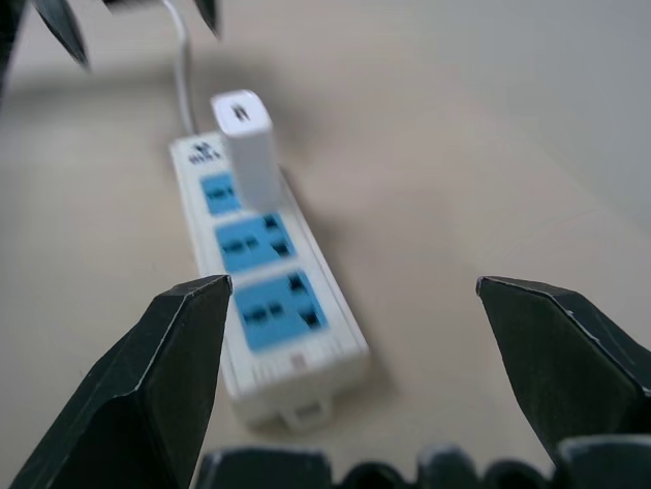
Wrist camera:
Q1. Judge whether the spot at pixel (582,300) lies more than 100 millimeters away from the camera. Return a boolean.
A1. False

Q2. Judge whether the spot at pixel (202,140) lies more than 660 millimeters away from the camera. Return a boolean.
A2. False

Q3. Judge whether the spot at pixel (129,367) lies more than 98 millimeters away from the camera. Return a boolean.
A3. False

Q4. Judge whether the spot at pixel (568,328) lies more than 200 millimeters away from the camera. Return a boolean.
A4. False

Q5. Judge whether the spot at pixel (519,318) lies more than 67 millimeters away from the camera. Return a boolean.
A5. True

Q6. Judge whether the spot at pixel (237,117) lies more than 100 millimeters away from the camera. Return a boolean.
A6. True

